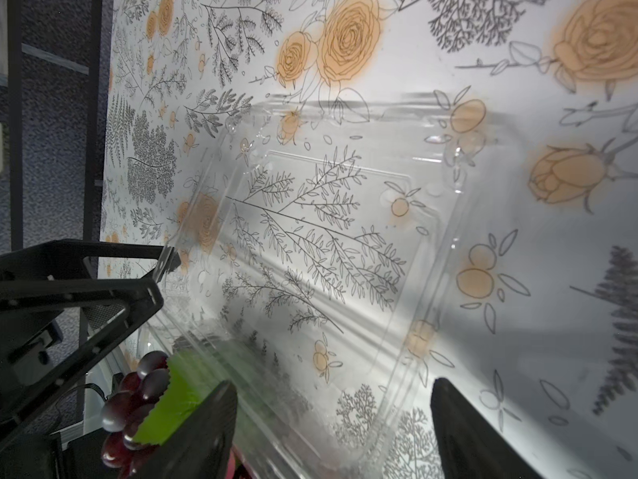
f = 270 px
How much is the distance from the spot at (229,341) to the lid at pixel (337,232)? roughly 13.5cm
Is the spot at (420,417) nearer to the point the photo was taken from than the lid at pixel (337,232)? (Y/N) Y
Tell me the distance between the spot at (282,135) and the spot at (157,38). roughly 25.0cm
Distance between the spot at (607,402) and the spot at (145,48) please roughly 47.0cm
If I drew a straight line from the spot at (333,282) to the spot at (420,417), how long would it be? roughly 7.1cm
